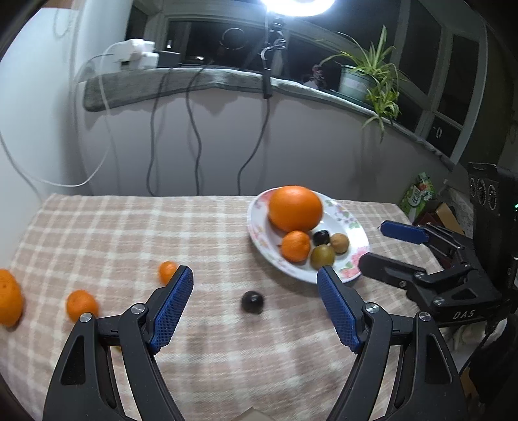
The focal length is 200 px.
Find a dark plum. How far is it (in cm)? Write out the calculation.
Location: (252, 302)
Endpoints: (241, 299), (264, 305)
Size in pixels = √((264 - 241)² + (305 - 299)²) = 24 px
Real size ≈ 2.3 cm
Depth = focal length × real size / size in pixels = 200 × 2.3 / 24 = 19.2 cm
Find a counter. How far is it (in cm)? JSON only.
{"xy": [136, 227], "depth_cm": 23.5}
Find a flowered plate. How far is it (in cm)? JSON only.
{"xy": [353, 227], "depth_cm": 28.3}
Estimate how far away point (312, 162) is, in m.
0.525
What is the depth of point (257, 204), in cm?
27.3
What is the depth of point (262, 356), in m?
0.153
